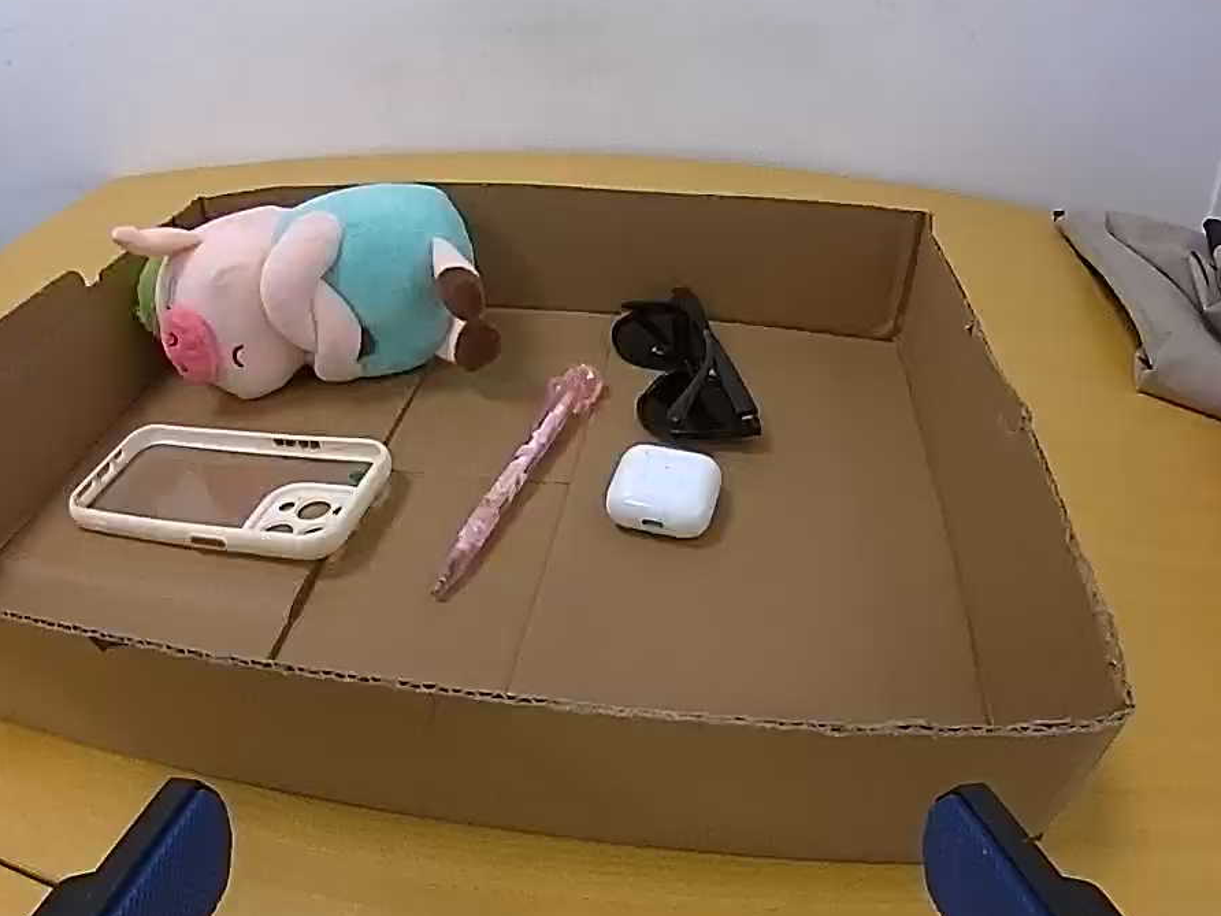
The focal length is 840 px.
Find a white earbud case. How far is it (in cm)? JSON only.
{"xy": [661, 492], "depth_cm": 33.0}
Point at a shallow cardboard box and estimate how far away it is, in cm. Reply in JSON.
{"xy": [1014, 475], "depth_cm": 27.0}
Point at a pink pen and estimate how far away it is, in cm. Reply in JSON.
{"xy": [522, 475], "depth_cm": 36.0}
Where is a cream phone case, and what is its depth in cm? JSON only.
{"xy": [234, 496], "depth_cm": 35.8}
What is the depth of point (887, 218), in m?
0.421
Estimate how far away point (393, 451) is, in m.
0.386
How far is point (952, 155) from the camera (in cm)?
73.9
